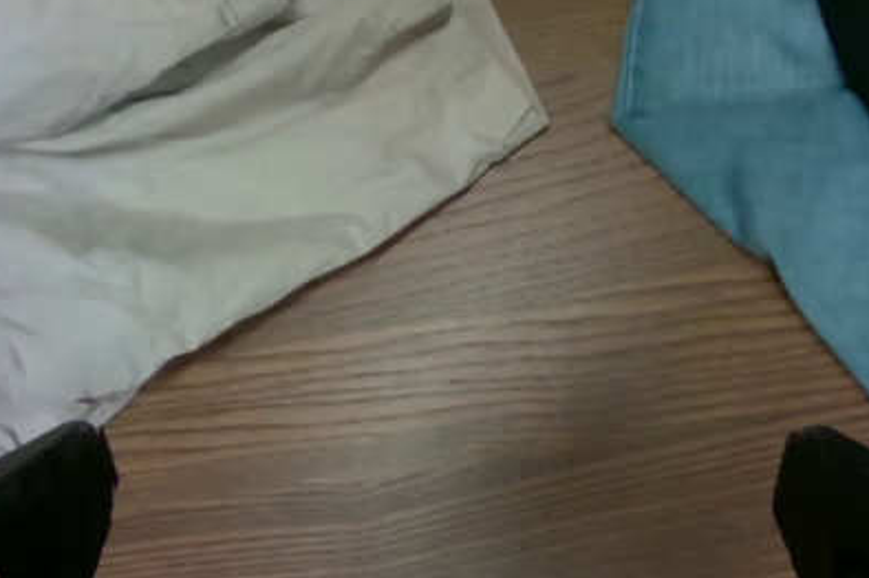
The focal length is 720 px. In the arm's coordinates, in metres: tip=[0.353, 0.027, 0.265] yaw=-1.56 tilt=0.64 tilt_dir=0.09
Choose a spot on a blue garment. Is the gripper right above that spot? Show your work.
Blue garment: at (742, 115)
Where the gripper would land: (478, 383)
Gap right in the picture ≈ 0.136 m
Gap up in the picture ≈ 0.136 m
Picture right, in the arm's axes = (cos(yaw), sin(yaw)) = (cos(-1.56), sin(-1.56)) = (0.011, -1.000)
Picture up, in the arm's axes = (-sin(yaw), cos(yaw)) = (1.000, 0.011)
Move = gap right × picture right + gap up × picture up = 0.136 × (0.011, -1.000) + 0.136 × (1.000, 0.011) = (0.137, -0.135) m
Goal = tip + move = (0.353, 0.027) + (0.137, -0.135) = (0.490, -0.108) m
Distance to move = √(0.137² + (-0.135)²) = 0.192 m
Lined up (within 0.02 m)? 0.192 ≥ 0.02, so no
